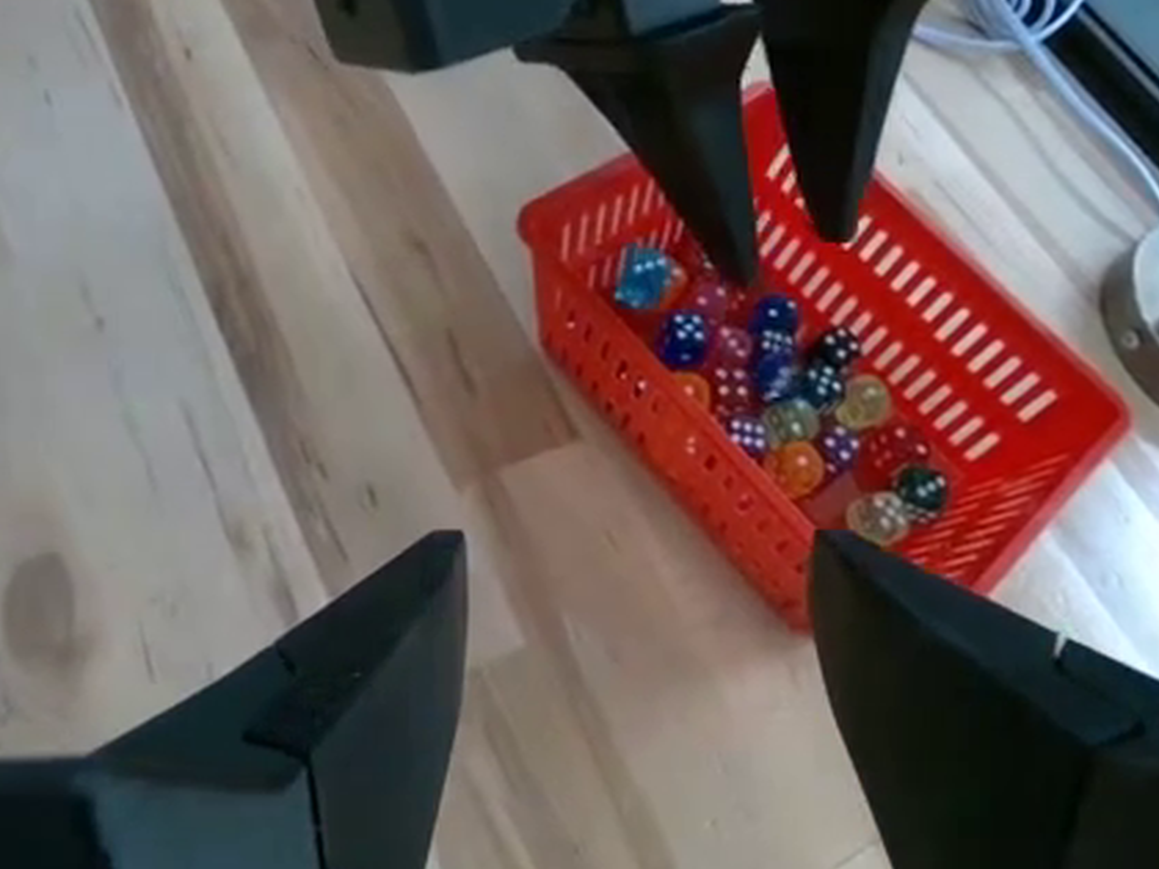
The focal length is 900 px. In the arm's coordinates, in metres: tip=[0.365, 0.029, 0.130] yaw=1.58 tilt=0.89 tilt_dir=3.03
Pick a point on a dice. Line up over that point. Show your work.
Dice: pixel (688, 329)
Going straight down, the gripper lands at: (527, 749)
Gap right in the picture ≈ 0.047 m
Gap up in the picture ≈ 0.127 m
Picture right, in the arm's axes = (cos(yaw), sin(yaw)) = (cos(1.58), sin(1.58)) = (-0.009, 1.000)
Picture up, in the arm's axes = (-sin(yaw), cos(yaw)) = (-1.000, -0.009)
Move = gap right × picture right + gap up × picture up = 0.047 × (-0.009, 1.000) + 0.127 × (-1.000, -0.009) = (-0.127, 0.046) m
Goal = tip + move = (0.365, 0.029) + (-0.127, 0.046) = (0.238, 0.075) m
Distance to move = √((-0.127)² + 0.046²) = 0.135 m
Lined up before the move (within 0.02 m)? 0.135 ≥ 0.02, so no
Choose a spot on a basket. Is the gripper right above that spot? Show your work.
Basket: pixel (1011, 406)
Going straight down, the gripper lands at: (527, 749)
Gap right in the picture ≈ 0.146 m
Gap up in the picture ≈ 0.101 m
Picture right, in the arm's axes = (cos(yaw), sin(yaw)) = (cos(1.58), sin(1.58)) = (-0.009, 1.000)
Picture up, in the arm's axes = (-sin(yaw), cos(yaw)) = (-1.000, -0.009)
Move = gap right × picture right + gap up × picture up = 0.146 × (-0.009, 1.000) + 0.101 × (-1.000, -0.009) = (-0.102, 0.145) m
Goal = tip + move = (0.365, 0.029) + (-0.102, 0.145) = (0.263, 0.174) m
Distance to move = √((-0.102)² + 0.145²) = 0.177 m
Lined up (within 0.02 m)? 0.177 ≥ 0.02, so no
